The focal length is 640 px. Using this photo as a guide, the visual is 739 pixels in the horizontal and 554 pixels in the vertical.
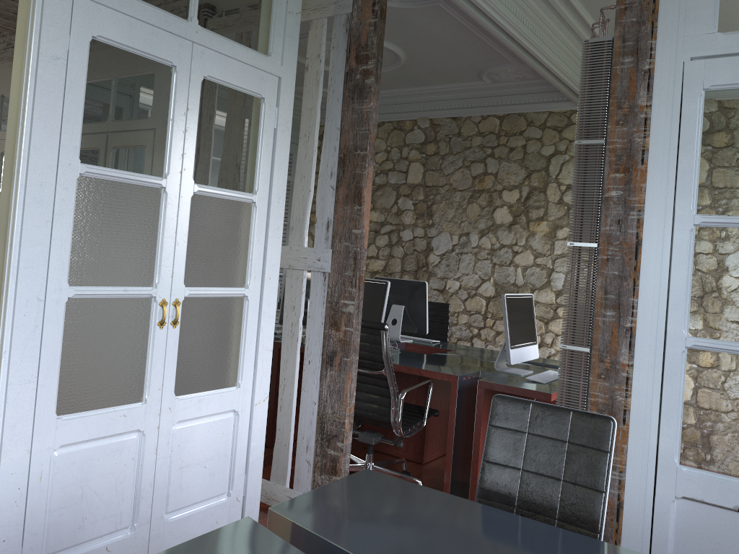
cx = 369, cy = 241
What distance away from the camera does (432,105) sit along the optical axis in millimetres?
6229

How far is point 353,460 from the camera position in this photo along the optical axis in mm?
3893

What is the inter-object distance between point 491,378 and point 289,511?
6.96ft

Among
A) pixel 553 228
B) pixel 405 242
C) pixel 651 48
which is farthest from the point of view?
pixel 405 242

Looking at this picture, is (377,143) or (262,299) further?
(377,143)

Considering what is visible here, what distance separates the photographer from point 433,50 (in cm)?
492

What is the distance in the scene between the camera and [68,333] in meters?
2.23

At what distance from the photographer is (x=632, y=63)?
7.87ft

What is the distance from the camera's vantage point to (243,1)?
282cm

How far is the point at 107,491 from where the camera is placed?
94.0 inches

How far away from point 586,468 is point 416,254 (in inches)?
169

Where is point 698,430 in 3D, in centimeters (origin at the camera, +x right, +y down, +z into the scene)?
(114, 66, 221)

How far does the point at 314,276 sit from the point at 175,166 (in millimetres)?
1029

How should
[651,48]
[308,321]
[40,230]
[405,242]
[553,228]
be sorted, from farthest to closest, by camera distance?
[405,242]
[553,228]
[308,321]
[651,48]
[40,230]

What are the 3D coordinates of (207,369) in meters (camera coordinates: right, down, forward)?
(-0.70, 0.56, 2.76)

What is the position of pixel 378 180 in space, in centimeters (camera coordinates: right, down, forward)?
(9, -63, 660)

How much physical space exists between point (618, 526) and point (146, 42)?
2.50 meters

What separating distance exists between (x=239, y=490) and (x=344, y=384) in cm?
68

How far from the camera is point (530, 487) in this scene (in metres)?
2.14

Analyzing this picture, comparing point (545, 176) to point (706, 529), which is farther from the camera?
point (545, 176)

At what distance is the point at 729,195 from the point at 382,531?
63.5 inches

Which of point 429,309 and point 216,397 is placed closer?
point 216,397

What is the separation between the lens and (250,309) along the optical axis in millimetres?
2939
